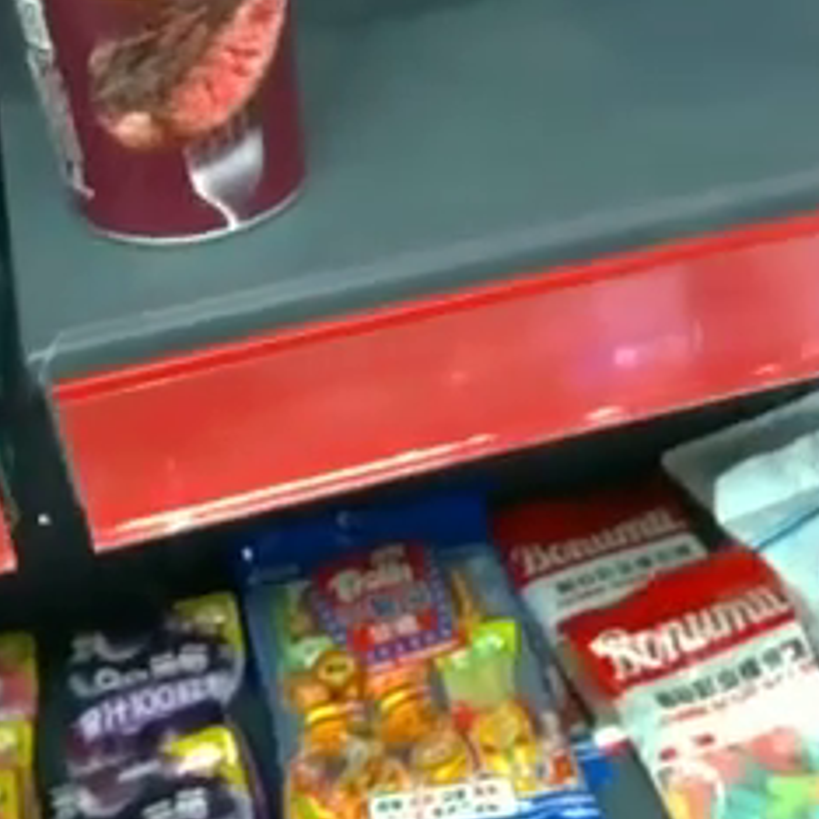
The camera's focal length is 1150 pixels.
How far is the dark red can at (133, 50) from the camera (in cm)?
27.4
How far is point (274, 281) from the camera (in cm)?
27.2
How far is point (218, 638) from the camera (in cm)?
69.6
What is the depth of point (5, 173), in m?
0.339
